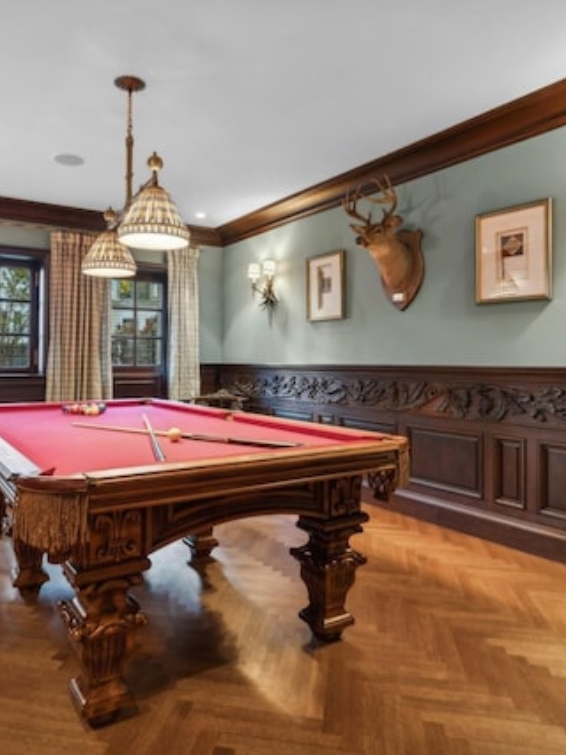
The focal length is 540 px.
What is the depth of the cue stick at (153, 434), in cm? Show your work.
Opposite edges: (144, 413), (162, 462)
Actual size ≈ 23.2 cm
Apparent size = sqrt((162 - 144)^2 + (462 - 413)^2) = 52 px
Distance from the camera = focal length * actual size / apparent size = 540 * 23.2 / 52 = 240.9 cm
